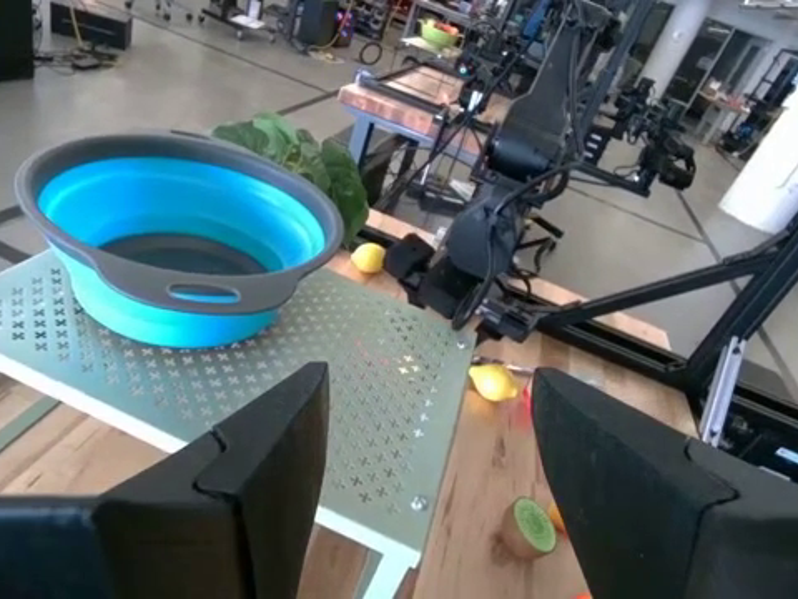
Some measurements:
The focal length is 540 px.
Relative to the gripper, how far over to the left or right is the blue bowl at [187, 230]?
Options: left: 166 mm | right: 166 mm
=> left: 166 mm
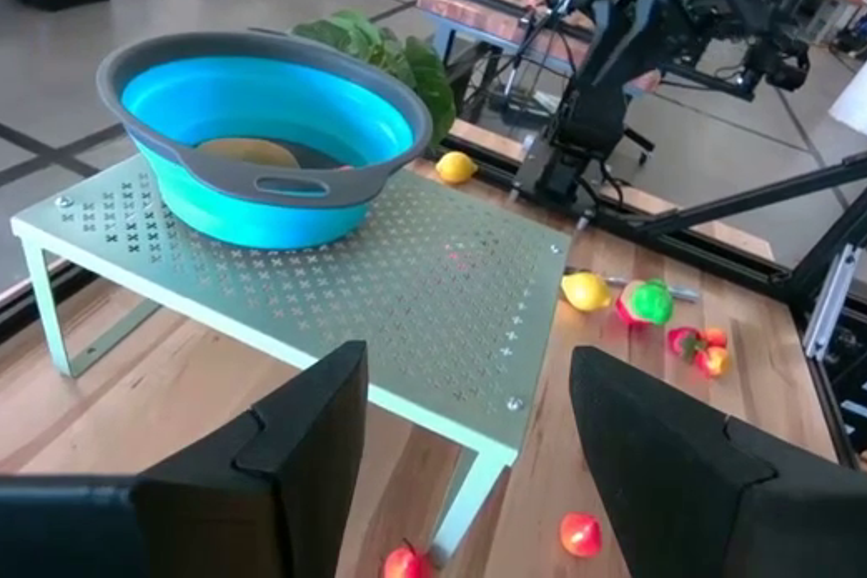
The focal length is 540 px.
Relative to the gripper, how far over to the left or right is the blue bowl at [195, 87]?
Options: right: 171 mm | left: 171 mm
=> left: 171 mm
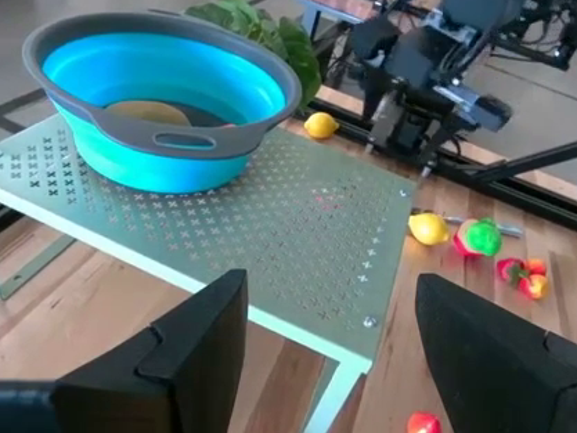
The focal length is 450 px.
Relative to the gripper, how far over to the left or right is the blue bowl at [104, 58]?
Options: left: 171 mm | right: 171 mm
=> left: 171 mm
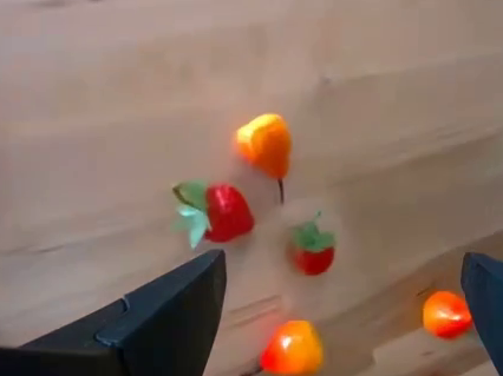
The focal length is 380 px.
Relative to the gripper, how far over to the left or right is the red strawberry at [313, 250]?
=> Left: 7 mm
